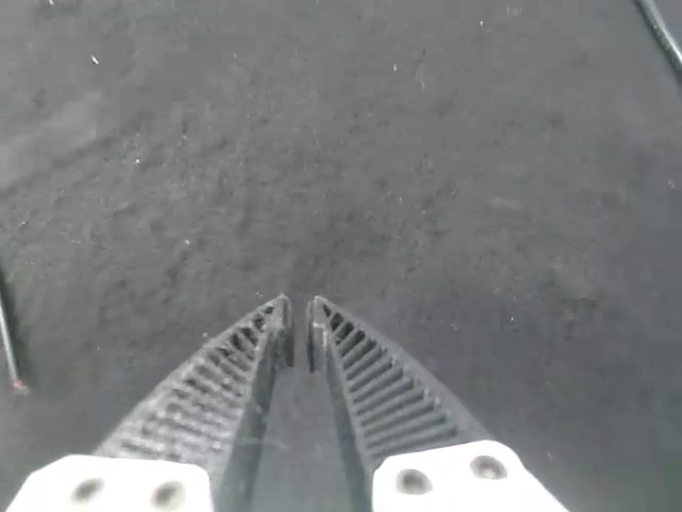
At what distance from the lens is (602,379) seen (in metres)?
0.170

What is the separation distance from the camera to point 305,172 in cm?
20.6

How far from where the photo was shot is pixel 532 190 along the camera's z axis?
19.4 centimetres

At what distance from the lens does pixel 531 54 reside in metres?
0.214

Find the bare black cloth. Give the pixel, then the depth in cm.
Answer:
(448, 160), 20.2 cm

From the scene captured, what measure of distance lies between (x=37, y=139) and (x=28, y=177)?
0.020m

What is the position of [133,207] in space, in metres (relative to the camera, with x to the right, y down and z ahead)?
(-0.087, -0.018, 0.209)

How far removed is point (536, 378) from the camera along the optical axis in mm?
171

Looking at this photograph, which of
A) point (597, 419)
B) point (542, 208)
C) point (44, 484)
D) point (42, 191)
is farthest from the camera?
point (42, 191)

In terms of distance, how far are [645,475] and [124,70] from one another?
10.55 inches

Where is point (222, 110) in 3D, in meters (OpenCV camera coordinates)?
(-0.051, -0.063, 0.220)

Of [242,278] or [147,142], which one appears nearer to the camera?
[242,278]

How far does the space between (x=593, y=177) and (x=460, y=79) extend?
6.9 cm

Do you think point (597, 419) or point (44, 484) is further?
point (597, 419)

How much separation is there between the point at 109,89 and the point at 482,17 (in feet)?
0.579

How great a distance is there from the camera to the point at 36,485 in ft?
0.236

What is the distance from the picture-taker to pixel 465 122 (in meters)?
0.207

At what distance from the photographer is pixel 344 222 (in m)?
0.198
